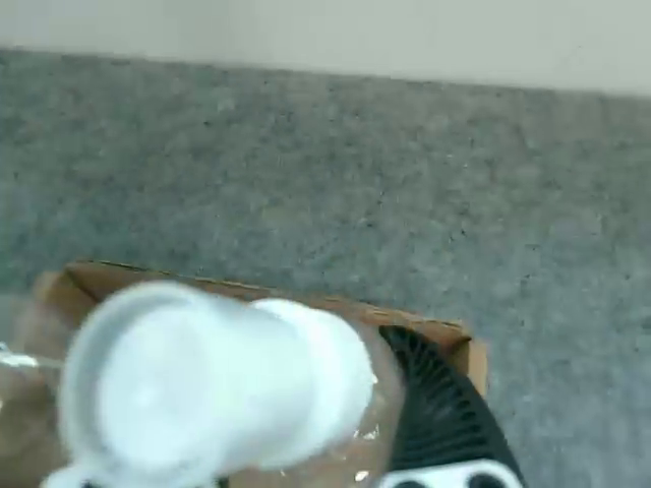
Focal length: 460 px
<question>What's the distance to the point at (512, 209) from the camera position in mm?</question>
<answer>226 mm</answer>
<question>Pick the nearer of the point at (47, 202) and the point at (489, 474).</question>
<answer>the point at (489, 474)</answer>
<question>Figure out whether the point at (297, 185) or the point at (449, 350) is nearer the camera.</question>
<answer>the point at (449, 350)</answer>
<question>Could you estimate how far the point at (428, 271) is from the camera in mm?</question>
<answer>209 mm</answer>
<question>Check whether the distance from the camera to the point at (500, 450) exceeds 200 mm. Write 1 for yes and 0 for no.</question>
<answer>0</answer>
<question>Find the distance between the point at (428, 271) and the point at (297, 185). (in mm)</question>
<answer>78 mm</answer>
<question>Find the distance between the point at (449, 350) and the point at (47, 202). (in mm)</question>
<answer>202 mm</answer>
